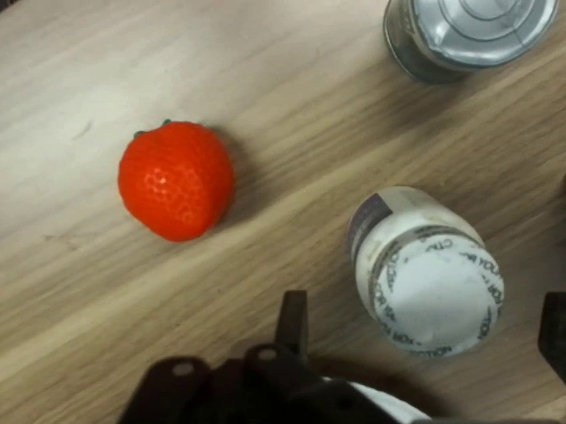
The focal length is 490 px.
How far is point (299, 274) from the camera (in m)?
0.232
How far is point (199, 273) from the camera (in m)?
0.231
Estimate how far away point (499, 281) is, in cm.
14.7
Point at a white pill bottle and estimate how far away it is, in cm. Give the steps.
Location: (436, 298)
Endpoints: (370, 316), (473, 227)
Size in the image = √((473 − 370)² + (316 − 227)²) = 136 px
Real size ≈ 4.4 cm
Distance from the camera = focal length × real size / size in the image = 490 × 4.4 / 136 = 15.9 cm
